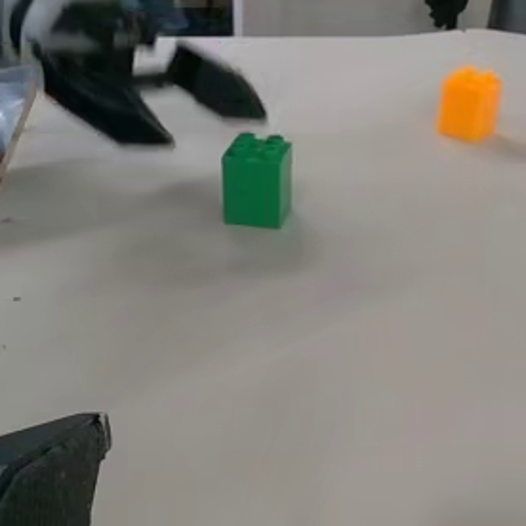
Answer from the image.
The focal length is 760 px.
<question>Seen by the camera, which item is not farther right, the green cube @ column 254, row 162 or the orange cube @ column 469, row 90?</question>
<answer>The green cube.</answer>
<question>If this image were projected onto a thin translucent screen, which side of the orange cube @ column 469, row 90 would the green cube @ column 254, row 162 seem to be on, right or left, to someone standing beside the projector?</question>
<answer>Left.</answer>
